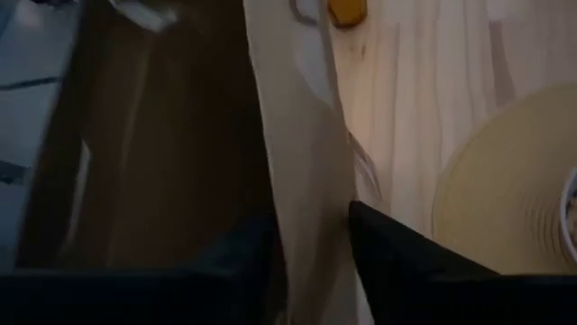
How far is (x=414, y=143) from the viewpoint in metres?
0.37

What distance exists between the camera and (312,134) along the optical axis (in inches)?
4.08

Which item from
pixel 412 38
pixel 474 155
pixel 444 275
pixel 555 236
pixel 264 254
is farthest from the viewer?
pixel 412 38

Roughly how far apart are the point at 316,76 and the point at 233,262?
7.7cm

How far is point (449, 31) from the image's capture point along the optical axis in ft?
1.35

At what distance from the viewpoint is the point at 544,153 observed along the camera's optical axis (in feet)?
1.03

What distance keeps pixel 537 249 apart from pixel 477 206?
64 mm

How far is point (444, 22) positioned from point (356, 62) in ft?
0.44

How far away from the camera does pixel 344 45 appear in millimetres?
474

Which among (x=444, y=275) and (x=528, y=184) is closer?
(x=444, y=275)

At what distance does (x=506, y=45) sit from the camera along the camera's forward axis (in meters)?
0.37

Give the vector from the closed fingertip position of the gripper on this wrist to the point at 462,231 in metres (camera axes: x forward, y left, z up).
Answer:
(0.208, -0.179, -0.054)

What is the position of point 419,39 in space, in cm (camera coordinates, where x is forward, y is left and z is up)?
(42.5, -18.9, 18.4)

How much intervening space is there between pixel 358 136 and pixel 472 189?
0.499ft

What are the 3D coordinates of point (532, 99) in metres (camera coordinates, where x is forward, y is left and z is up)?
(0.337, -0.282, 0.076)

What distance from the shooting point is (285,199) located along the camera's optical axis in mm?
90

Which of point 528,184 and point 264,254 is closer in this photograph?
point 264,254

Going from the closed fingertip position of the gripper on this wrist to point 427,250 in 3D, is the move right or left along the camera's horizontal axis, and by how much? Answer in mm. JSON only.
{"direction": "right", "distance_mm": 22}

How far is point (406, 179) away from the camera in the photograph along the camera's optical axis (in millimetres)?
362

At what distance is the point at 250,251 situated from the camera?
0.07 metres

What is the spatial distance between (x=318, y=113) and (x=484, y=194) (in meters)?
0.30

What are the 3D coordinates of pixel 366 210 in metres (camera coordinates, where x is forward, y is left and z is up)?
(0.095, -0.025, -0.015)

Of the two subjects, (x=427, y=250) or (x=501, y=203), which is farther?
(x=501, y=203)

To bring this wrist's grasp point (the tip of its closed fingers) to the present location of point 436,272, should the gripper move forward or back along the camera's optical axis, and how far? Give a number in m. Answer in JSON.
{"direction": "back", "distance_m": 0.051}

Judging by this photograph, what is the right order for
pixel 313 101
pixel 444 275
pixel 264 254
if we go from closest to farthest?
pixel 444 275, pixel 264 254, pixel 313 101

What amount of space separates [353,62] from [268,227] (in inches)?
16.70

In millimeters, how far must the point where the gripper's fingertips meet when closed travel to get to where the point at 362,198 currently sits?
278
